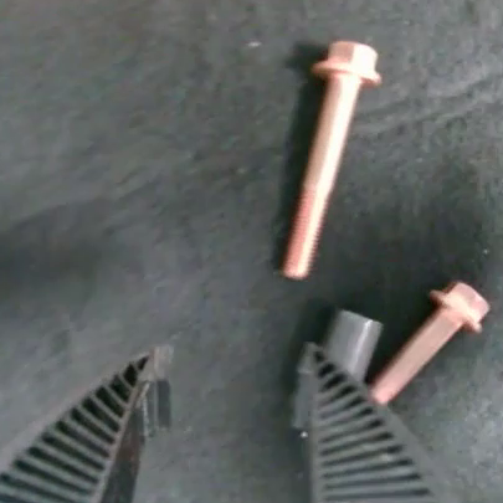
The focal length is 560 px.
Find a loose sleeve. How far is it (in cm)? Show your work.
Position in the image: (353, 338)
Endpoints: (325, 335), (373, 352)
Size in the image = √((373 - 325)² + (352 - 335)²) = 51 px
Real size ≈ 1.6 cm
Distance from the camera = focal length × real size / size in the image = 560 × 1.6 / 51 = 17.6 cm
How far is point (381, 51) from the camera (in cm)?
17.6
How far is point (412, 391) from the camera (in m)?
0.188
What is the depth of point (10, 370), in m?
0.180
